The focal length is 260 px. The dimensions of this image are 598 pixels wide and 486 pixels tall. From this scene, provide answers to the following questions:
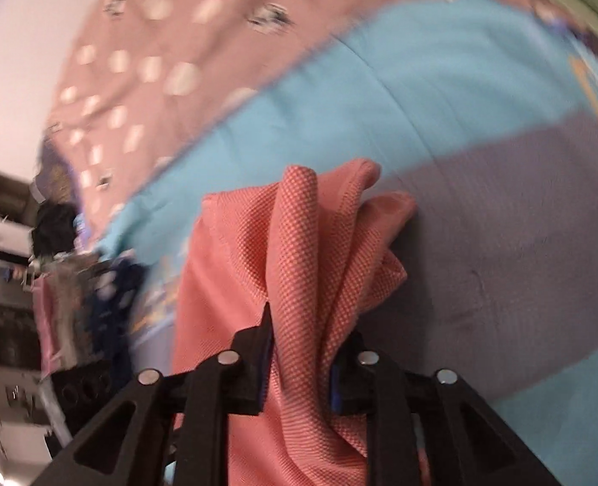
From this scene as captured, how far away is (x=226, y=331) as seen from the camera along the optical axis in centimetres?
17.0

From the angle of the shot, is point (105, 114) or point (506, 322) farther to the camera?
point (105, 114)

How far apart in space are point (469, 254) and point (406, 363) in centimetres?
7.5

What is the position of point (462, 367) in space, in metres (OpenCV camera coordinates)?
(0.095, 0.072, 0.117)

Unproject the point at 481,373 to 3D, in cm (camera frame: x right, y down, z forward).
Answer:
(10.7, 7.6, 11.1)

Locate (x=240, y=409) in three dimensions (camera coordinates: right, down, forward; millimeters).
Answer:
(-17, 48, 63)

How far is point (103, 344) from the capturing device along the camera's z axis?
0.283 metres

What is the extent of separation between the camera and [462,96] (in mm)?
158

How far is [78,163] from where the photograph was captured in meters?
0.713

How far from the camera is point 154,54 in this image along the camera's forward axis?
44.7 cm

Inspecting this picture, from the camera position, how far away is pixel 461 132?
15.5cm

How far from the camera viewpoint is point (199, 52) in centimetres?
38.2

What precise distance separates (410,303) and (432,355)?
1.36 inches

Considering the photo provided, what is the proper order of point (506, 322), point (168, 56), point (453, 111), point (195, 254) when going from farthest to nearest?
point (168, 56) > point (195, 254) > point (453, 111) > point (506, 322)

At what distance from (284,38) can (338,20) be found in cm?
9.3

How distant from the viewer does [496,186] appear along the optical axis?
13.2 cm

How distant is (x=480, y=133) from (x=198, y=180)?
0.399m

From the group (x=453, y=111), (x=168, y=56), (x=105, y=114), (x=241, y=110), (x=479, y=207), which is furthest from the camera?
(x=105, y=114)

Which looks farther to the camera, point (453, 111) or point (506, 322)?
point (453, 111)

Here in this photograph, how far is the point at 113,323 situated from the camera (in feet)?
1.038

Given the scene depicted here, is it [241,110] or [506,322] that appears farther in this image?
[241,110]

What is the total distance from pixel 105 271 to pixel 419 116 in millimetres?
488

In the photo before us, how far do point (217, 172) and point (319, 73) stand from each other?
0.692 ft
